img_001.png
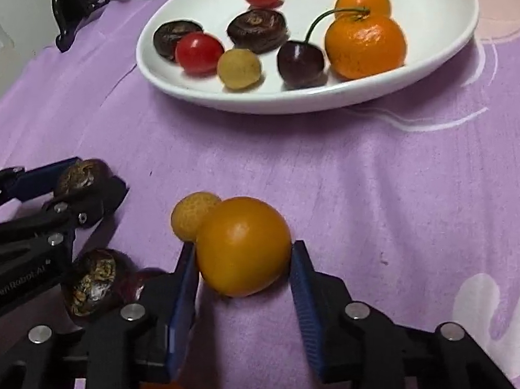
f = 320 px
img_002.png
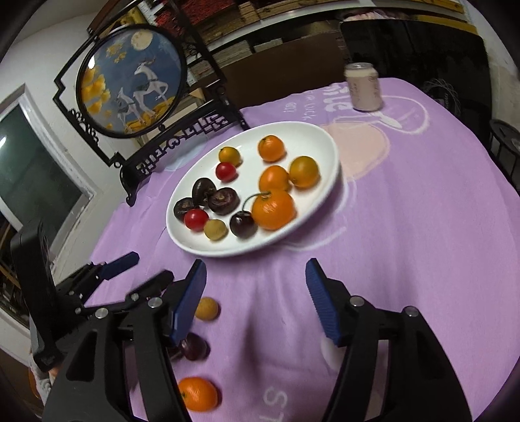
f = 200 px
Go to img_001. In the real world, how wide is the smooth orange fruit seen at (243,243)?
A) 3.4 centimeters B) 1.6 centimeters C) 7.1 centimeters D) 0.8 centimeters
A
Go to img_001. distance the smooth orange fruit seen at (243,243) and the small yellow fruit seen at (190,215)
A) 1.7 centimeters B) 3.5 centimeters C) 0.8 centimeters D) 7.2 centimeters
B
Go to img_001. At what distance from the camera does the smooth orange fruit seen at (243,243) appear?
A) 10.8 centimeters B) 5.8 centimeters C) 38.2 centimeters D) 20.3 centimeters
A
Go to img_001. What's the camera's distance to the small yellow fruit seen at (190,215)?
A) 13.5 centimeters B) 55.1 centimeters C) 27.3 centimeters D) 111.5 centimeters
A
